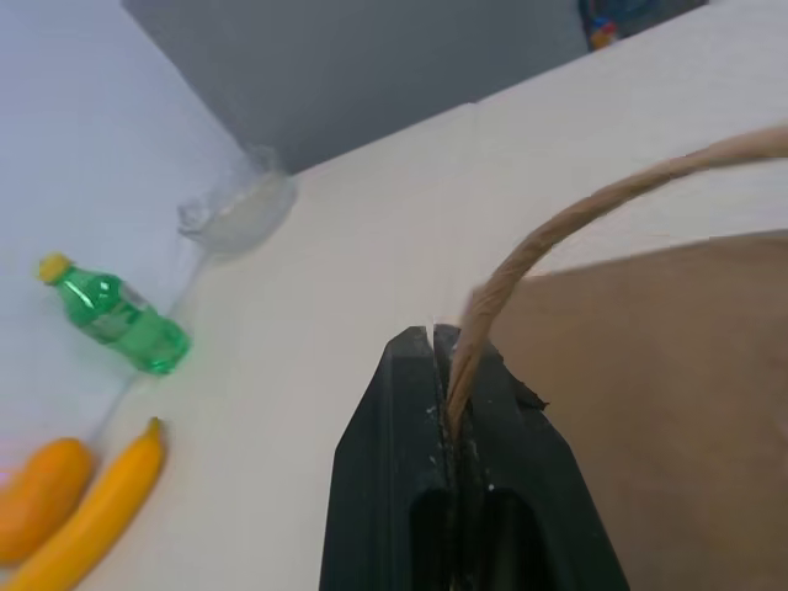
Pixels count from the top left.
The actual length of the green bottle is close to 16.0 cm.
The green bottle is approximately 5.7 cm in width.
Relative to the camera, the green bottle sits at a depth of 46.1 cm.
